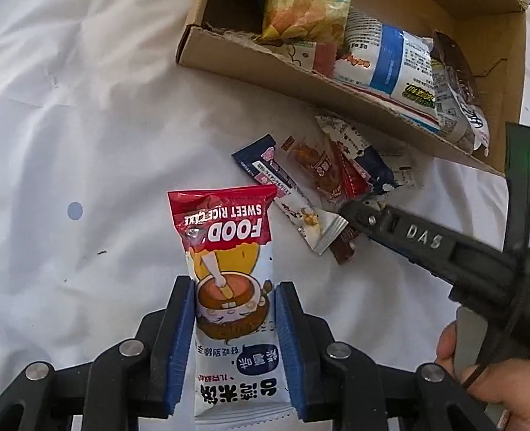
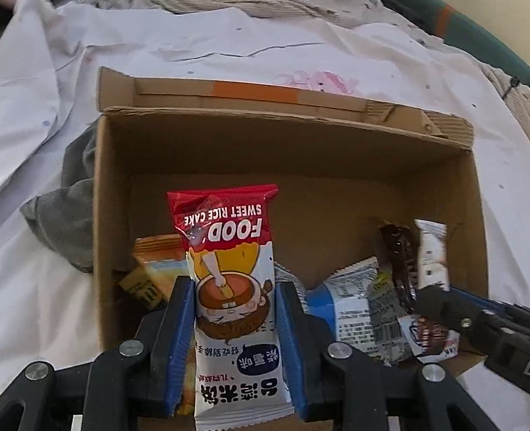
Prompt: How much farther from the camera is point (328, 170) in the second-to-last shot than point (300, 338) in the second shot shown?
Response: 140 mm

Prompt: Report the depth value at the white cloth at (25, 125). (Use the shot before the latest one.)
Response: 146 mm

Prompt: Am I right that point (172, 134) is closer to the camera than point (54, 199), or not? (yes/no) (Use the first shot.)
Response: no

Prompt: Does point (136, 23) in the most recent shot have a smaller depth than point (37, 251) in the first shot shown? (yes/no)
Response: no

